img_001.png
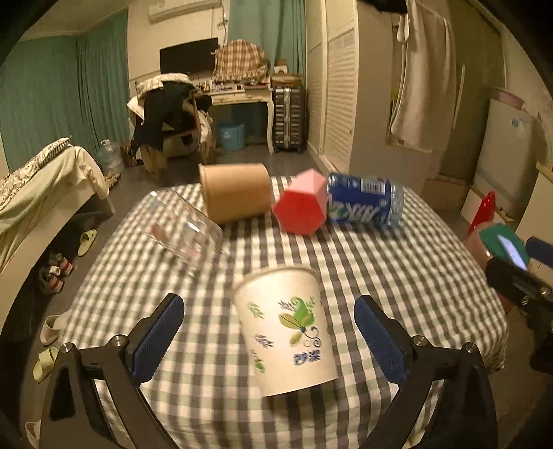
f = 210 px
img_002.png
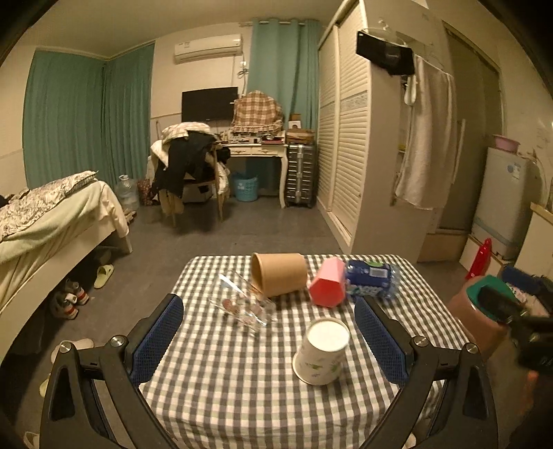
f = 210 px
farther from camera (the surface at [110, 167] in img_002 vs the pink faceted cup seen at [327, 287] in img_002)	The surface at [110, 167] in img_002
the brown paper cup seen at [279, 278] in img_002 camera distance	35.6cm
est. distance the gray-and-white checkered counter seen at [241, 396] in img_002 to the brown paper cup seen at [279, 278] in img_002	20.3cm
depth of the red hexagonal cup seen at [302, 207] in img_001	25.2cm
